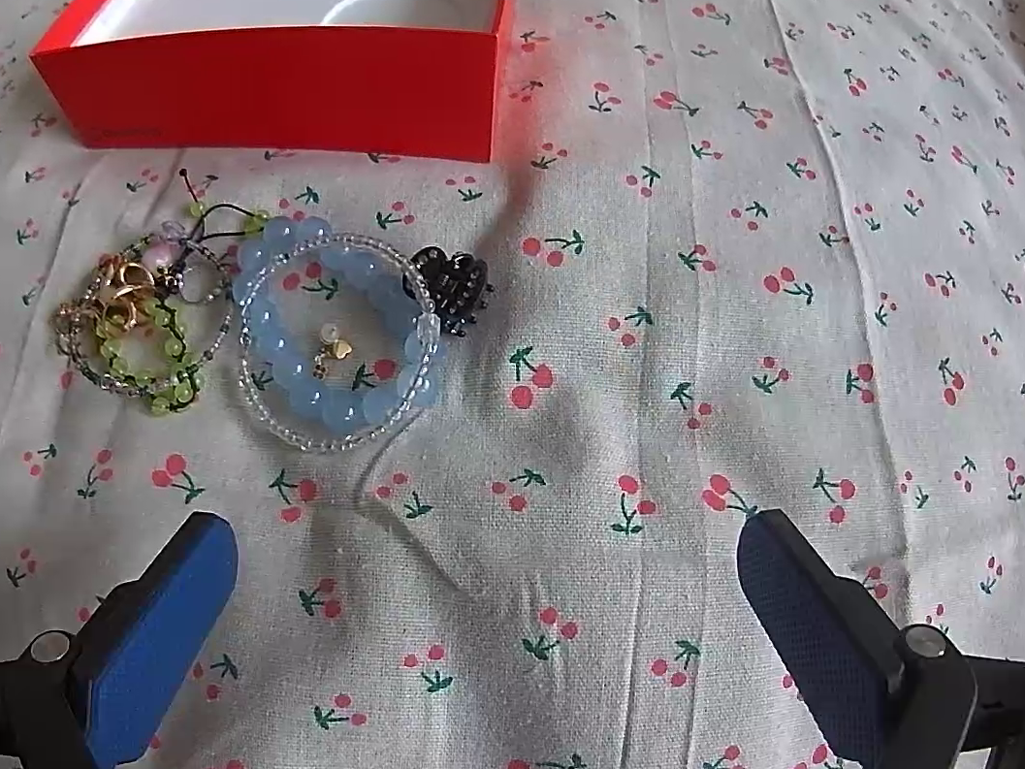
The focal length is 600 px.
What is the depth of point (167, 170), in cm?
19.7
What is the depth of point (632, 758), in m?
0.117
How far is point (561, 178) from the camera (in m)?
0.192
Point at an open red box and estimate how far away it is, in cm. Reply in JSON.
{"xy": [279, 93], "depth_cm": 17.6}
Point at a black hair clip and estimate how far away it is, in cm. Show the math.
Position in the image: (453, 282)
Opposite edges: (429, 298), (487, 272)
Apparent size = sqrt((487 - 429)**2 + (298 - 272)**2) = 64 px
True size ~ 1.8 cm
Distance from the camera = focal length * true size / apparent size = 600 * 1.8 / 64 = 16.9 cm
